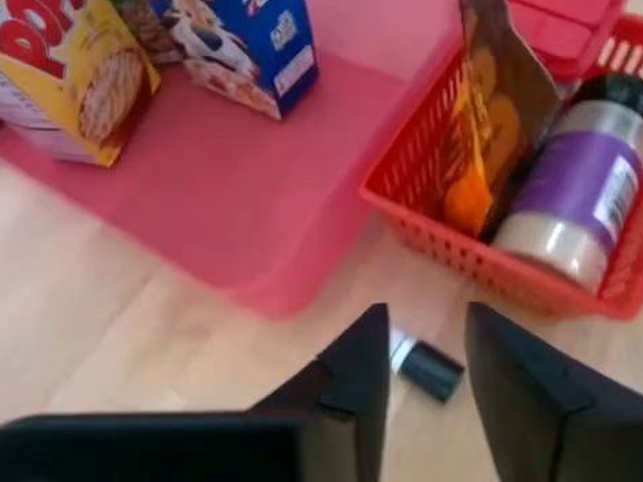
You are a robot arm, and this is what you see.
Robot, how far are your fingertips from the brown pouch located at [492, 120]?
The fingertips are 81 mm from the brown pouch located at [492, 120].
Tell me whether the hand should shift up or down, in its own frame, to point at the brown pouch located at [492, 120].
To aim directly at the brown pouch located at [492, 120], the end effector must shift, in its own frame, up.
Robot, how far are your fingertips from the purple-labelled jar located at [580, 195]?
The fingertips are 105 mm from the purple-labelled jar located at [580, 195].
